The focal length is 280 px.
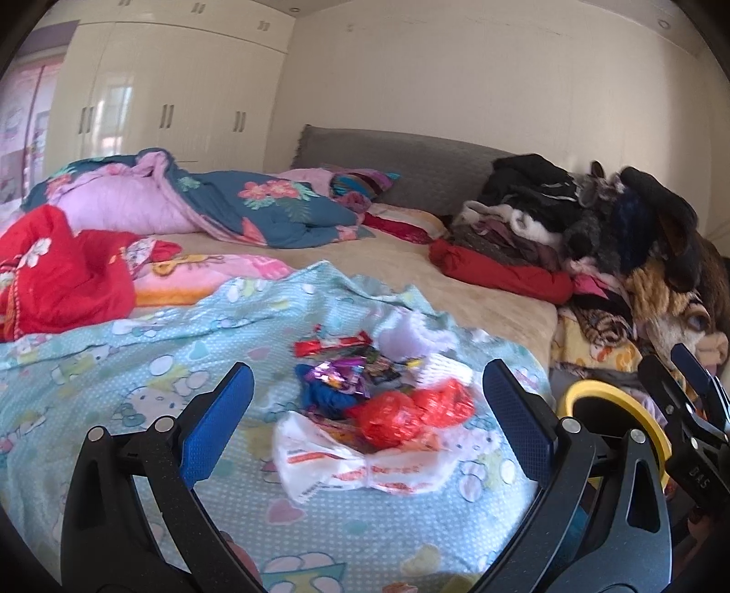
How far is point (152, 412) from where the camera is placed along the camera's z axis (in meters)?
0.220

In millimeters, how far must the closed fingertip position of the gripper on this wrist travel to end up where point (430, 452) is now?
132

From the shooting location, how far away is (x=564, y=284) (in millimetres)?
825

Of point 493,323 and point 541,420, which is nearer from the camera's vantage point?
point 541,420

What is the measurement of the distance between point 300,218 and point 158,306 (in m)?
0.618

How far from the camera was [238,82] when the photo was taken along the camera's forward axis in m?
2.043

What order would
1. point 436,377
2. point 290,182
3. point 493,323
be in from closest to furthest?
point 436,377 → point 493,323 → point 290,182

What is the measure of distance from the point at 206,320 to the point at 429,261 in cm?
82.8

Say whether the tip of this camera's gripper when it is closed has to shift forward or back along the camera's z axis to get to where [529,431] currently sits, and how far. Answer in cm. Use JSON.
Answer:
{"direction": "back", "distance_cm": 6.2}

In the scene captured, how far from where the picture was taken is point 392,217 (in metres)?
1.483

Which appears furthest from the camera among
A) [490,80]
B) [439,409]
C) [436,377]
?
[490,80]

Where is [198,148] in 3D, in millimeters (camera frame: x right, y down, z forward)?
(-1589, -1357, 2095)

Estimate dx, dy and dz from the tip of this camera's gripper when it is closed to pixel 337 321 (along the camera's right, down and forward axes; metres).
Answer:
(-0.046, 0.018, 0.342)

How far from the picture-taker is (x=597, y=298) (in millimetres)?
742

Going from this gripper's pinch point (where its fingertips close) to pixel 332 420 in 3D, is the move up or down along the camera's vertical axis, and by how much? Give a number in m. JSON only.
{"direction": "down", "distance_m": 0.096}

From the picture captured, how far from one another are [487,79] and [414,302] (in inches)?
71.67

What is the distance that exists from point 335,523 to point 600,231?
1.122 meters

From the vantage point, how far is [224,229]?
32.62 inches

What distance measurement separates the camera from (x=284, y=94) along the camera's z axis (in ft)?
7.878

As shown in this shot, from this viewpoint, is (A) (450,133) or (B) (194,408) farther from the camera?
(A) (450,133)

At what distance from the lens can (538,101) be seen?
4.057ft

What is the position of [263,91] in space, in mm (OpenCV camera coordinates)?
(-1090, -2136, 2328)

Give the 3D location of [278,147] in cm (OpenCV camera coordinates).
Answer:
(-90.5, -150.7, 260.0)

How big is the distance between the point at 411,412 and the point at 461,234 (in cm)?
83.8

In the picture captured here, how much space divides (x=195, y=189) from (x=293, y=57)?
2.572m

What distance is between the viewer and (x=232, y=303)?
0.444 meters

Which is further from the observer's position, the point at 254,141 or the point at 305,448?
the point at 254,141
